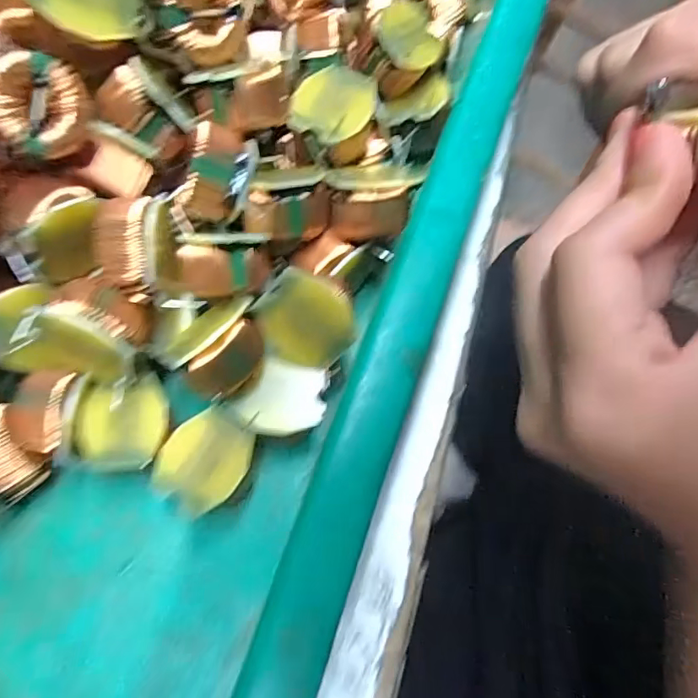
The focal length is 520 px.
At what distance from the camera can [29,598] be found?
14.5 centimetres

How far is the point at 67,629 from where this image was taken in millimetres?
142

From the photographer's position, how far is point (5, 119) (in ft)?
0.45

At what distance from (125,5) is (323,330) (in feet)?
0.37

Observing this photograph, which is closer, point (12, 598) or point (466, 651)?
point (12, 598)

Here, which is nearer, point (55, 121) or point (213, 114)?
point (55, 121)

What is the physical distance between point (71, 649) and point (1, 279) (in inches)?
4.86

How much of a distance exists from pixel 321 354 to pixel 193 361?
0.134 feet

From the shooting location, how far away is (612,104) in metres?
0.20

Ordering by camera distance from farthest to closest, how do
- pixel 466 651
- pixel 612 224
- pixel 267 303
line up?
pixel 466 651 > pixel 267 303 > pixel 612 224

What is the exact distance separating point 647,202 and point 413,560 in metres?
0.12

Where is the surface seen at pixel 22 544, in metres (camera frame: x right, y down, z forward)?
(-0.105, 0.063, 0.151)

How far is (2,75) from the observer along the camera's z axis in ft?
0.45

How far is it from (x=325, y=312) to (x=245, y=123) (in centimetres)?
6.6

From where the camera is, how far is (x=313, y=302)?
161 millimetres

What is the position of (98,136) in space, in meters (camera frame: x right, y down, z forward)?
(-0.077, -0.064, 0.158)

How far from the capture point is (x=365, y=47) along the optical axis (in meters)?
0.21

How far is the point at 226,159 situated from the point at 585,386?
0.390ft

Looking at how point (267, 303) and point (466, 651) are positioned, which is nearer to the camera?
point (267, 303)

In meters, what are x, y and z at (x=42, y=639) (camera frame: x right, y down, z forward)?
(-0.093, 0.088, 0.140)

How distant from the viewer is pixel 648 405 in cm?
12.3

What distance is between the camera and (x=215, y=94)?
164mm

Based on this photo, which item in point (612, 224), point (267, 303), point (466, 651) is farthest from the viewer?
point (466, 651)
